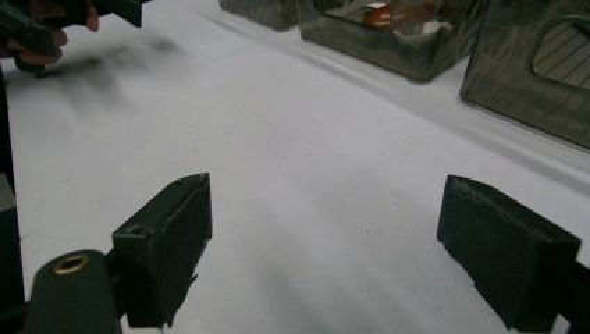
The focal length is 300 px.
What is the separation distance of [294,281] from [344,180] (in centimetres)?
6.4

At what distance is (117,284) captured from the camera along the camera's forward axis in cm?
6.1

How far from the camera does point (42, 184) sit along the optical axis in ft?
0.677

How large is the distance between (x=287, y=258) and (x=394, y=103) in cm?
13.4

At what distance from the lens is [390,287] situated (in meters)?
0.127

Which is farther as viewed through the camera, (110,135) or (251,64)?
(251,64)

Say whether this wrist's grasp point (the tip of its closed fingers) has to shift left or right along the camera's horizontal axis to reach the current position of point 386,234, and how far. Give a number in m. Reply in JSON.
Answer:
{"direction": "right", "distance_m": 0.035}

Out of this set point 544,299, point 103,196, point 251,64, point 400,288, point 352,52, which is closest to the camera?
point 544,299

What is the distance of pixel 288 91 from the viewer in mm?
243

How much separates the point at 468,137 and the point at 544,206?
5.5cm

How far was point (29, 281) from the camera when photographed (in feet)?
0.501

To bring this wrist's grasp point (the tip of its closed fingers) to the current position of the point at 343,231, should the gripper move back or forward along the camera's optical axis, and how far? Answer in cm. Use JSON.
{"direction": "forward", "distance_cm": 3.6}

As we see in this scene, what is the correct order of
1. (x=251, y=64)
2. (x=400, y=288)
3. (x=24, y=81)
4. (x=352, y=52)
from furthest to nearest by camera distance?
(x=24, y=81), (x=251, y=64), (x=352, y=52), (x=400, y=288)

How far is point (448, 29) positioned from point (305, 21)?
134 millimetres

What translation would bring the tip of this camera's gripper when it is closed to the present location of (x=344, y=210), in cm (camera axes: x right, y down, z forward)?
(1.7, 1.4, 4.4)

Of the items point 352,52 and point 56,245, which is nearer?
point 56,245

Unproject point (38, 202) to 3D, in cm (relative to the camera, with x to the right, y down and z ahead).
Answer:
(-16.6, 2.2, 19.5)

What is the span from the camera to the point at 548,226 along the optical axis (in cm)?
6.5

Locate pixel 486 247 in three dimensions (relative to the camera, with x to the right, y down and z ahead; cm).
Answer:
(4.9, 2.0, 7.6)

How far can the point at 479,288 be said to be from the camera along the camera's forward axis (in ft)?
0.257

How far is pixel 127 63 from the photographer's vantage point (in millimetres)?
329

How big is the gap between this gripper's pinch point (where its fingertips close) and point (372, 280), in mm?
51

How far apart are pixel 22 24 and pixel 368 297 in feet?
0.958

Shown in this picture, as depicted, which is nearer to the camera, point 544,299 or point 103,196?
point 544,299

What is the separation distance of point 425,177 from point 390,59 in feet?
0.362

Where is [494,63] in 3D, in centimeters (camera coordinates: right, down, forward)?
(11.7, -6.1, 17.4)

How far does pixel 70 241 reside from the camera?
16.9 centimetres
